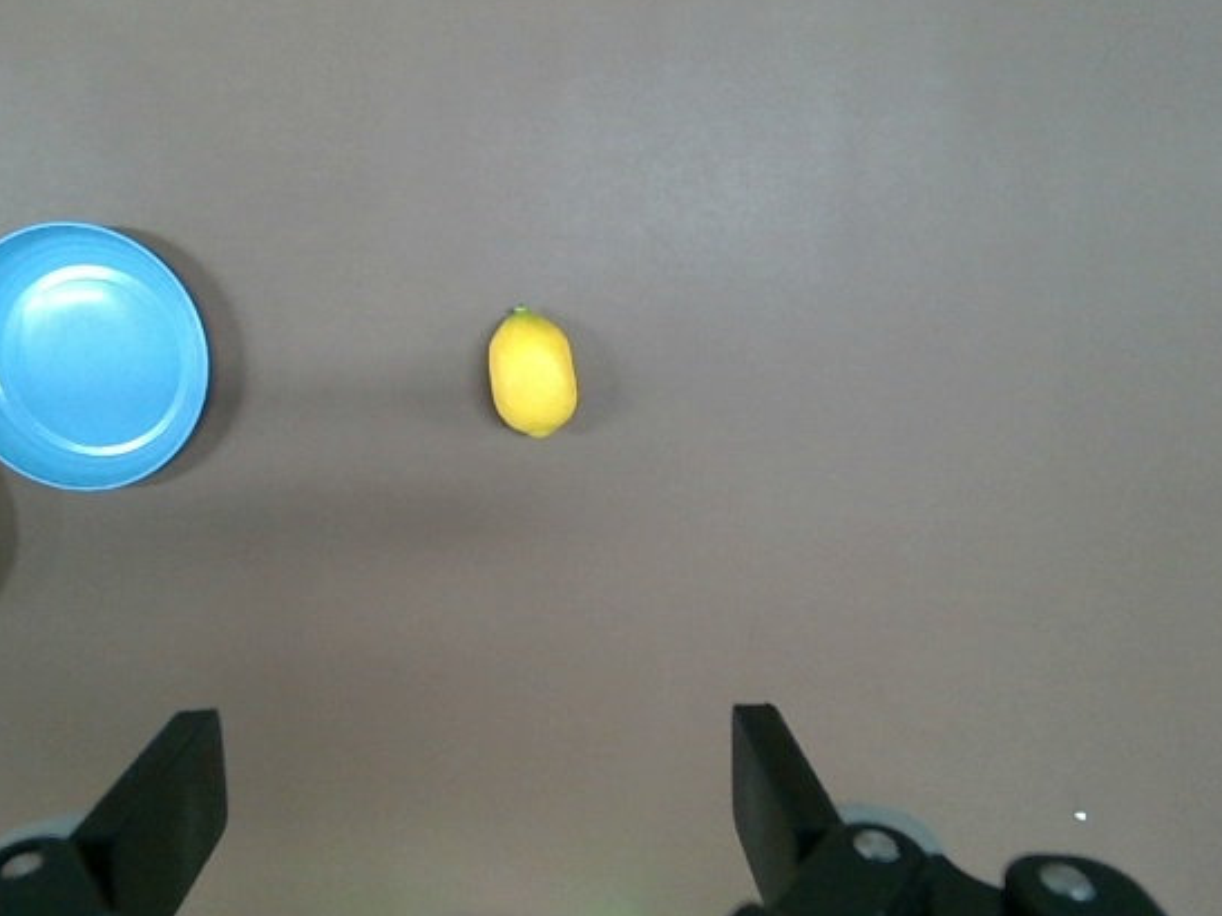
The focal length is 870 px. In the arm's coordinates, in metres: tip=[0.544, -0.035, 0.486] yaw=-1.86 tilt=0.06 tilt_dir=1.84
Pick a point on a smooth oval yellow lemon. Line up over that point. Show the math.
Smooth oval yellow lemon: pixel (528, 354)
Where the gripper would land: (546, 399)
Error right in the picture ≈ -0.011 m
Error up in the picture ≈ 0.031 m
Picture right, in the arm's axes = (cos(yaw), sin(yaw)) = (cos(-1.86), sin(-1.86)) = (-0.285, -0.958)
Picture up, in the arm's axes = (-sin(yaw), cos(yaw)) = (0.958, -0.285)
Move = error right × picture right + error up × picture up = -0.011 × (-0.285, -0.958) + 0.031 × (0.958, -0.285) = (0.033, 0.002) m
Target = tip + move = (0.544, -0.035) + (0.033, 0.002) = (0.577, -0.033) m
Length of the move = √(0.033² + 0.002²) = 0.033 m
Lined up before the move (within 0.02 m)? 0.033 ≥ 0.02, so no
